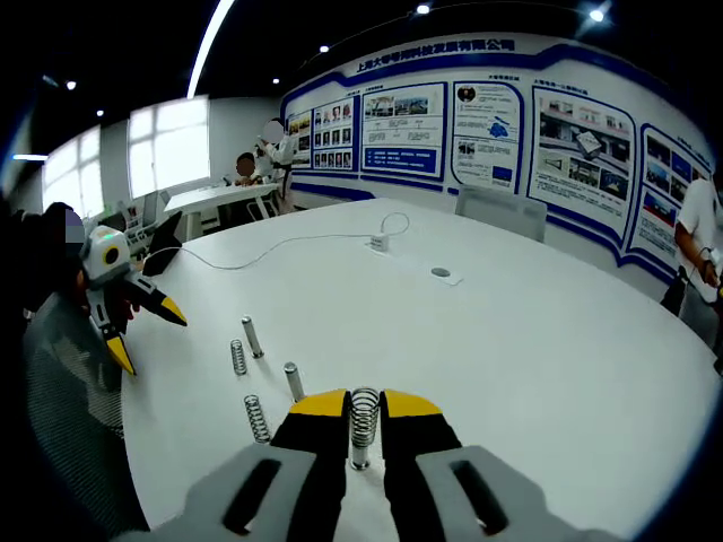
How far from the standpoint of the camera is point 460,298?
39.8 cm

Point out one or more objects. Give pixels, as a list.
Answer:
- spring (362, 417)

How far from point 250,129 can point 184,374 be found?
4.907 m

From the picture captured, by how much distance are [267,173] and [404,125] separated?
160.9 centimetres

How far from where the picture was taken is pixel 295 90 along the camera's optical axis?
10.612 feet

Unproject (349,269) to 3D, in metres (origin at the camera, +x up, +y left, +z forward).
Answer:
(0.019, 0.033, 0.488)

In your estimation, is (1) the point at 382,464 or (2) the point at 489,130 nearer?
(1) the point at 382,464

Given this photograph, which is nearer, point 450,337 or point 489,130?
point 450,337

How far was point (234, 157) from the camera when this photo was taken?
3.585 meters

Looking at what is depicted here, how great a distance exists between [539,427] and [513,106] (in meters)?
2.192

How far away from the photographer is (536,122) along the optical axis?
3.995 feet

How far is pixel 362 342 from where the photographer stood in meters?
0.304

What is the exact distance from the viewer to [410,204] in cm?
110.9

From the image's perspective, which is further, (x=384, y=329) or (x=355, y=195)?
(x=355, y=195)

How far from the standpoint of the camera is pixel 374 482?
0.145 meters

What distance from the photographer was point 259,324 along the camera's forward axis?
32.3 cm

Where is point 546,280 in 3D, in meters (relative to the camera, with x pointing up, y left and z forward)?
(-0.005, -0.451, 0.472)

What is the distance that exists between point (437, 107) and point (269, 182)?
1876 millimetres
